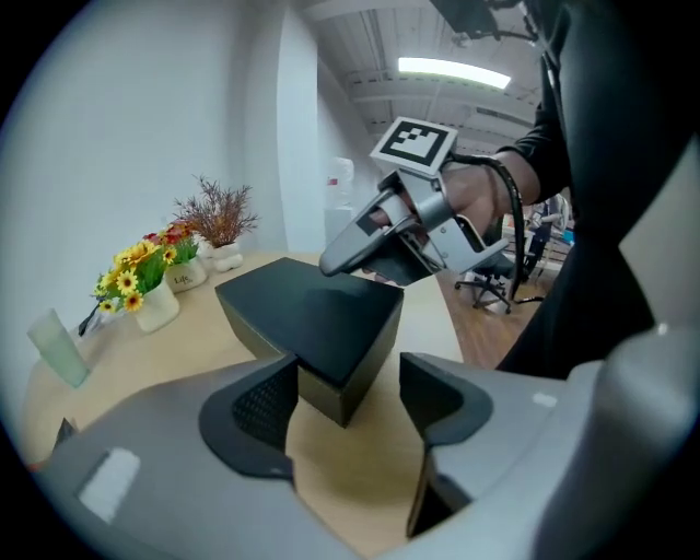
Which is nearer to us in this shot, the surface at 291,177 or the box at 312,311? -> the box at 312,311
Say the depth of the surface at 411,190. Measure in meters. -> 0.119 m
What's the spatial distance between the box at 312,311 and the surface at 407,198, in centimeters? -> 12.8 cm
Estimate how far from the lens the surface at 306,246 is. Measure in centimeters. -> 122.2 cm
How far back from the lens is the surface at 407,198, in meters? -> 0.137 m
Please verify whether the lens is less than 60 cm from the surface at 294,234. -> nope
